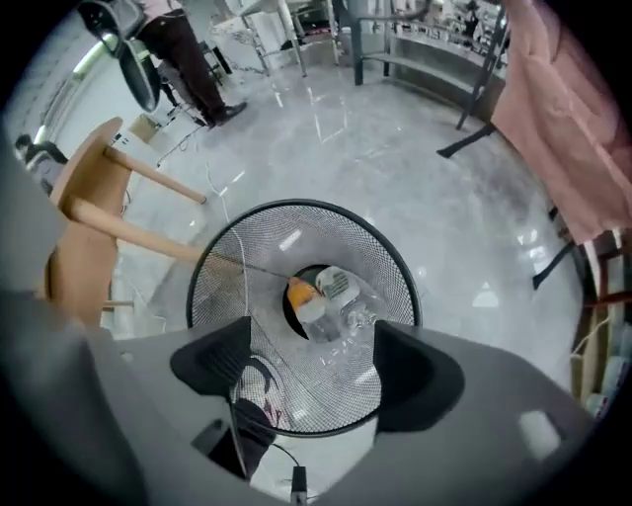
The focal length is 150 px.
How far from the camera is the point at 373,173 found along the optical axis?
0.432 meters

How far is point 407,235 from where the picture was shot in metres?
0.363

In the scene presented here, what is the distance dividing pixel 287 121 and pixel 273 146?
20.3 centimetres

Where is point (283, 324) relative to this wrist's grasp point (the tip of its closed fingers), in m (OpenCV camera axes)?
(-0.070, 0.147, 0.261)

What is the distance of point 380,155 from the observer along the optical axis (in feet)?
1.460

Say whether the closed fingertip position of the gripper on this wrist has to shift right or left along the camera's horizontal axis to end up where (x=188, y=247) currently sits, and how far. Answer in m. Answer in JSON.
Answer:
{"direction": "left", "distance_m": 0.278}

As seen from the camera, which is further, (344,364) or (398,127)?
(398,127)

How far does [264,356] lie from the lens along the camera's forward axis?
0.347 metres

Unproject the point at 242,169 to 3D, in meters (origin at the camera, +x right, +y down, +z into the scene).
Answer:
(-0.305, -0.345, 0.564)

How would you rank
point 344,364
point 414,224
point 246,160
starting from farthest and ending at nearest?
point 246,160 → point 414,224 → point 344,364

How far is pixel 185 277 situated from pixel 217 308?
8.86 inches

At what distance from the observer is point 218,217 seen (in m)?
0.518

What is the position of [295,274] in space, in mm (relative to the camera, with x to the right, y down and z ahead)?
(-46, 66, 393)

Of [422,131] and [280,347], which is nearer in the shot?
[280,347]

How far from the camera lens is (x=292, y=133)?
563 millimetres

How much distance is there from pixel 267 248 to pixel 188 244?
0.402 m

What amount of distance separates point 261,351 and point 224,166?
2.561 feet

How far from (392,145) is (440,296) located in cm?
52.6

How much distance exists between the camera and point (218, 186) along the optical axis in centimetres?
57.2

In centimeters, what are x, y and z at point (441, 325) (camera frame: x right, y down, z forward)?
(32.7, 19.3, 28.4)

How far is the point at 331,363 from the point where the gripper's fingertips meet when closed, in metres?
0.315

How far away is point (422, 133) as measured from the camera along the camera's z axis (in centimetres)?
43.8

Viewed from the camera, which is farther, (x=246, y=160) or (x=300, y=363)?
(x=246, y=160)

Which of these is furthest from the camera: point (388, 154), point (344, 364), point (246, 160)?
point (246, 160)

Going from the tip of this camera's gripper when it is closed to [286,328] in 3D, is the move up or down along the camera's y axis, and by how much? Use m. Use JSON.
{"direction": "down", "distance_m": 0.156}

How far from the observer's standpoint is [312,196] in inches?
17.80

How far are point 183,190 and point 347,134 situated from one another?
0.688 m
